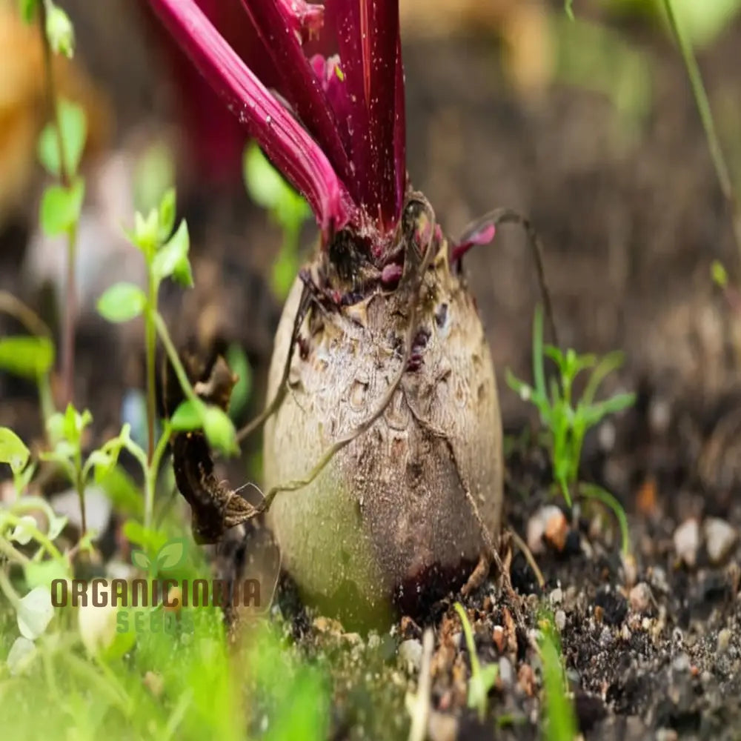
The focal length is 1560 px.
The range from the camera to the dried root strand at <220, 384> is 346 millimeters.
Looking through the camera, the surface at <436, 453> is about 356 millimeters away.
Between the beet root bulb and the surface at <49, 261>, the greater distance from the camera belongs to the surface at <49, 261>.
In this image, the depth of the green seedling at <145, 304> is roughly 354 millimeters.
